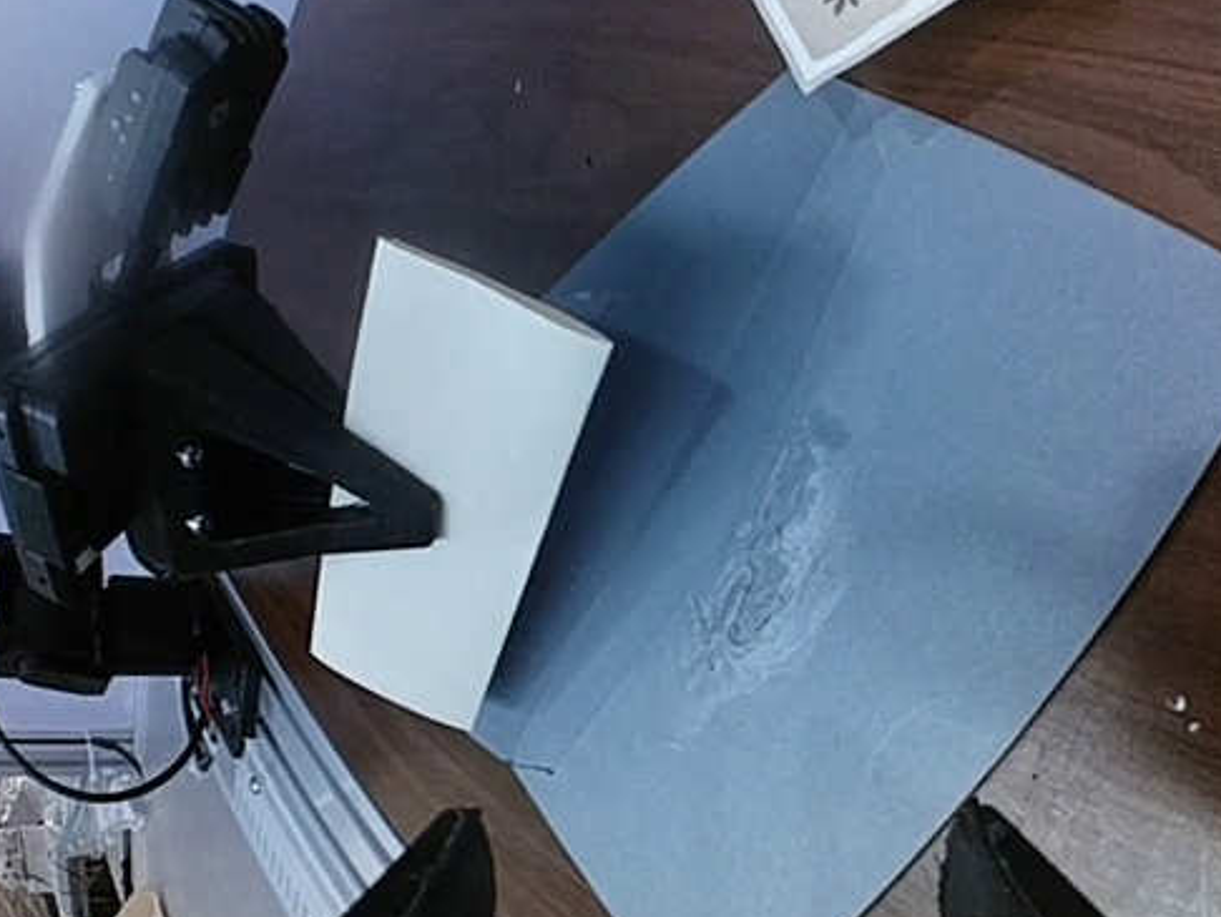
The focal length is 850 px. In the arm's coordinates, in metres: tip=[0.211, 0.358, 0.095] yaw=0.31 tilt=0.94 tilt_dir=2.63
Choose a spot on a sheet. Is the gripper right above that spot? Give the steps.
Sheet: pixel (923, 390)
Spot straight below the gripper: (999, 748)
Gap right in the picture ≈ -0.014 m
Gap up in the picture ≈ 0.073 m
Picture right, in the arm's axes = (cos(yaw), sin(yaw)) = (cos(0.31), sin(0.31)) = (0.952, 0.305)
Picture up, in the arm's axes = (-sin(yaw), cos(yaw)) = (-0.305, 0.952)
Move = gap right * picture right + gap up * picture up = -0.014 * (0.952, 0.305) + 0.073 * (-0.305, 0.952) = (-0.036, 0.065) m
Target = tip + move = (0.211, 0.358) + (-0.036, 0.065) = (0.175, 0.423) m
Distance to move = sqrt((-0.036)^2 + 0.065^2) = 0.074 m
Lined up (within 0.02 m)? 0.074 >= 0.02, so no
